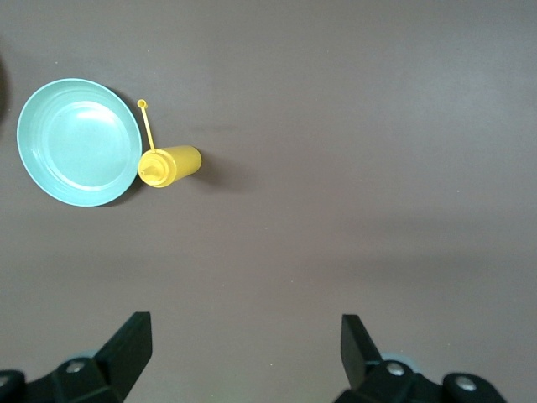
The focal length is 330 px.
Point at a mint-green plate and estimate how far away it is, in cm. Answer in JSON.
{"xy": [78, 141], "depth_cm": 52.5}
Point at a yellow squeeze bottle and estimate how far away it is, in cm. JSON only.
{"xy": [172, 164], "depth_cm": 39.5}
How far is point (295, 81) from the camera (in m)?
0.502
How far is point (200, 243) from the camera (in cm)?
55.8
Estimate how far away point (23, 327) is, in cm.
60.1
